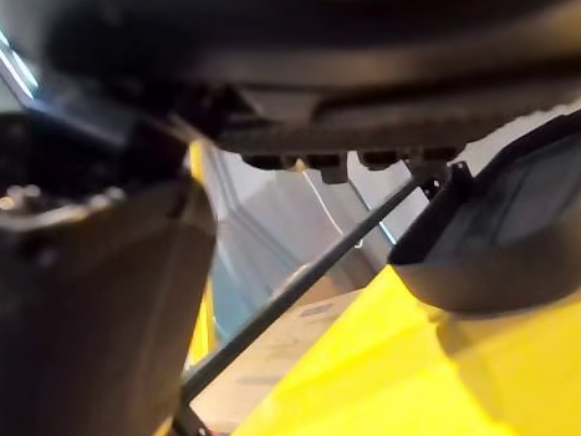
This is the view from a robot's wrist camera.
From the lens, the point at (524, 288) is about 9in away.
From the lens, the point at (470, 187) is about 16in away.
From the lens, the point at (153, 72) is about 2in away.
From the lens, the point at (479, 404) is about 7in away.
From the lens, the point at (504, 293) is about 9in away.
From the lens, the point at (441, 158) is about 4in away.
